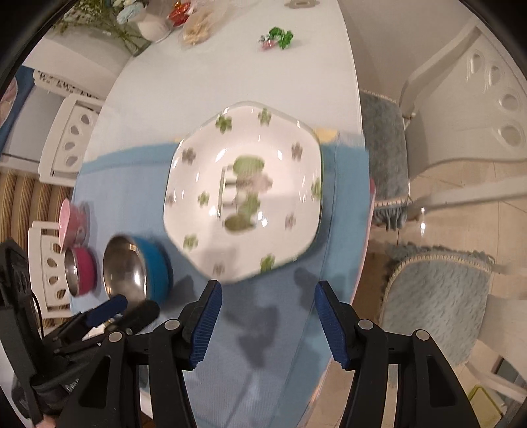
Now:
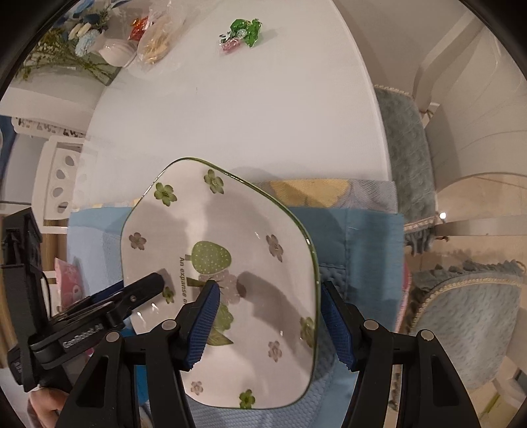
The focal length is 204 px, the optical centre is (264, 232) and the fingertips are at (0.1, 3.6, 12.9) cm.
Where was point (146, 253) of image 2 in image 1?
[192, 166]
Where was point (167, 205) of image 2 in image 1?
[222, 132]
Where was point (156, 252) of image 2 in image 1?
[202, 165]
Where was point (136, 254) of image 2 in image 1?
[181, 166]
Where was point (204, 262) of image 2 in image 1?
[243, 168]
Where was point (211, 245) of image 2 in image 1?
[251, 156]
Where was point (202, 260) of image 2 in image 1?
[242, 167]
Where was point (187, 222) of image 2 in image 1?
[235, 143]
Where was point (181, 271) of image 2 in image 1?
[221, 176]
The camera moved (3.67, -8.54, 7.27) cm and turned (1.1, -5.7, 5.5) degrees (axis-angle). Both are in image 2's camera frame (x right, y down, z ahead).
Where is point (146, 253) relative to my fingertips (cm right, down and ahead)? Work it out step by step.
Same point in image 1: (192, 166)
Lens distortion: too large to triangulate
Depth ≈ 15.3 cm
Right of the camera ≈ -10.2 cm
Down from the camera ≈ 1.8 cm
Offset = (right, down, depth) − fingertips = (-10.2, 1.8, 15.3) − (0.1, 3.6, 12.9) = (-10.3, -1.8, 2.4) cm
Is that point where the fingertips would close? no
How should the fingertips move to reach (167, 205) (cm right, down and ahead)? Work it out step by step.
Same point in image 1: (222, 132)
Lens distortion: large, but it mostly cancels out here
With the camera's turn undone = (222, 132) rotated by (-1.1, 5.7, -5.5) degrees = (234, 142)
Shift in x = 234 − 167 = 67 px
Pixels from centre = 234 − 264 = -30 px
Depth = (focal length × move right − pixels from centre × move ahead) / shift = (204 × 3.67 − (-30) × 7.27) / 67 = (748.68 − (-218.1)) / 67 = 966.78 / 67 = 14.4 cm
Right of the camera ≈ -7.5 cm
Down from the camera ≈ -2.1 cm
Offset = (right, down, depth) − fingertips = (-7.5, -2.1, 14.4) − (0.1, 3.6, 12.9) = (-7.6, -5.7, 1.5) cm
Is that point where the fingertips would close? no
